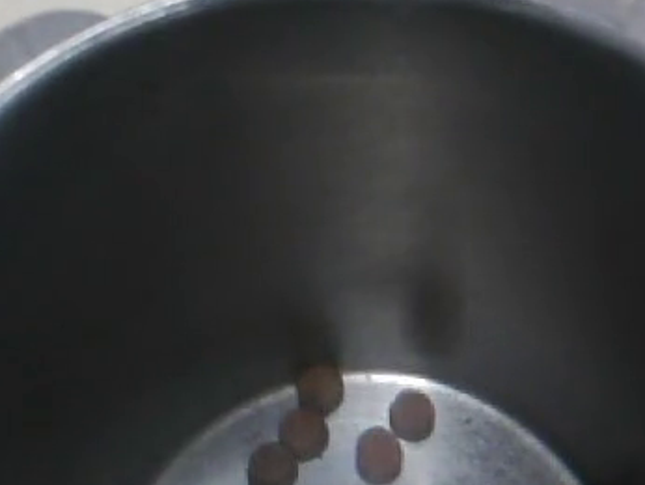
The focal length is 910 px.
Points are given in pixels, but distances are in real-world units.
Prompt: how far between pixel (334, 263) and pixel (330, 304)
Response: 0.8 inches

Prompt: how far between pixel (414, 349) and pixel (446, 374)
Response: 0.2 inches

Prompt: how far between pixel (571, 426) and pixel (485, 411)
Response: 1.7 inches

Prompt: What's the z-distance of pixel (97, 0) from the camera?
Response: 9.2 inches

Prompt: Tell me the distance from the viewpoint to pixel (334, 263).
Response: 4.9 inches

